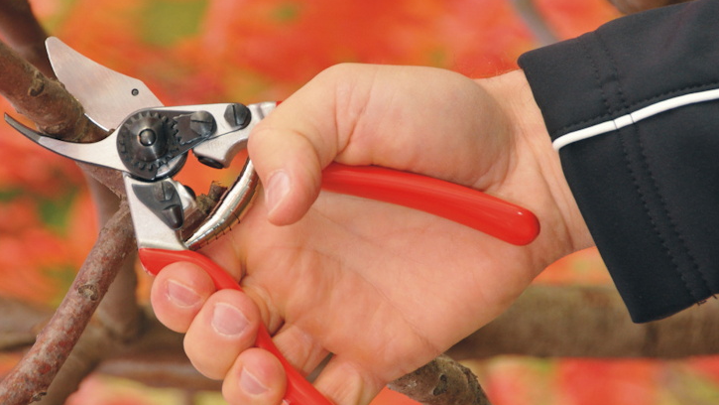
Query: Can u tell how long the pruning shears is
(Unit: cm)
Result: 20.0
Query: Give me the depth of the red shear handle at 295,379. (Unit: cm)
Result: 39.0
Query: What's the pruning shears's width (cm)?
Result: 6.5
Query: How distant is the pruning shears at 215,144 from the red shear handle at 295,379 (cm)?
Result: 9.4
